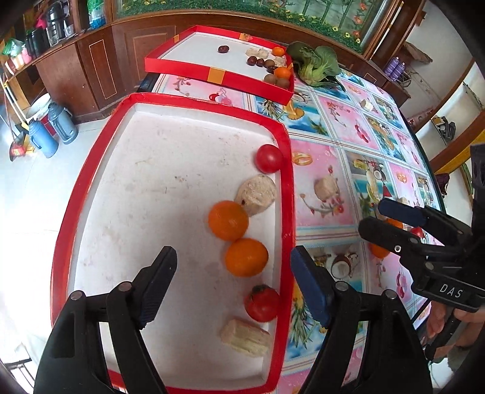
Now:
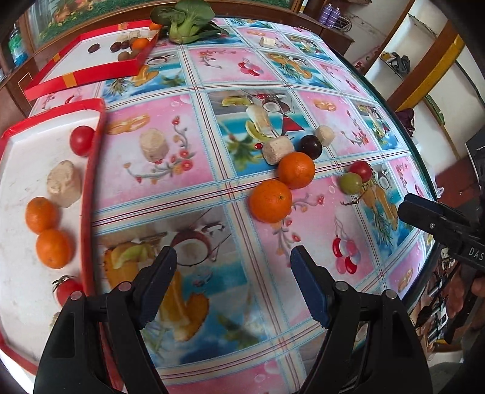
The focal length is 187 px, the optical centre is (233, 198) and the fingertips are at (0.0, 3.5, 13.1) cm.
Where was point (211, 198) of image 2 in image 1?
[353, 236]
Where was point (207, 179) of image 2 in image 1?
[351, 222]
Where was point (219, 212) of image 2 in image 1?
[356, 246]
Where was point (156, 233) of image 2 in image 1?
[324, 254]
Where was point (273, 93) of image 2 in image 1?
[377, 162]
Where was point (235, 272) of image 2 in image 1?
[358, 286]
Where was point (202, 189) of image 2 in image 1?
[349, 228]
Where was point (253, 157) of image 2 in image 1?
[370, 212]
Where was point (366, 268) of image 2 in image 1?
[407, 297]
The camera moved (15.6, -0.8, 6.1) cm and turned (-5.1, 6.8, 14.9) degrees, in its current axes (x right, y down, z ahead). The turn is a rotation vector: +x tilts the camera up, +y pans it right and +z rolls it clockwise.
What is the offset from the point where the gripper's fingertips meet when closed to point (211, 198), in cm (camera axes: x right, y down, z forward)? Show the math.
In image 1: (353, 236)
Lens distortion: too large to triangulate
Depth ≈ 16.4 cm
Right of the camera = (x − centre x) × depth / focal length = (211 − 233) × 16.4 / 187 = -1.9 cm
Down from the camera = (y − centre y) × depth / focal length = (198 − 198) × 16.4 / 187 = 0.0 cm
From the fingertips = (right, down, depth) − fingertips = (-1.9, 0.0, 16.4) − (0.0, 3.5, 13.1) = (-1.9, -3.5, 3.3) cm
If I closed now, would that point be between the fingertips? no
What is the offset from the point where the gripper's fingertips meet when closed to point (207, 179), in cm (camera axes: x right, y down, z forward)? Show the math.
In image 1: (351, 222)
Lens distortion: too large to triangulate
Depth ≈ 17.0 cm
Right of the camera = (x − centre x) × depth / focal length = (207 − 233) × 17.0 / 187 = -2.4 cm
Down from the camera = (y − centre y) × depth / focal length = (179 − 198) × 17.0 / 187 = -1.7 cm
From the fingertips = (right, down, depth) − fingertips = (-2.4, -1.7, 17.0) − (0.0, 3.5, 13.1) = (-2.4, -5.2, 3.9) cm
If I closed now, would that point be between the fingertips? no
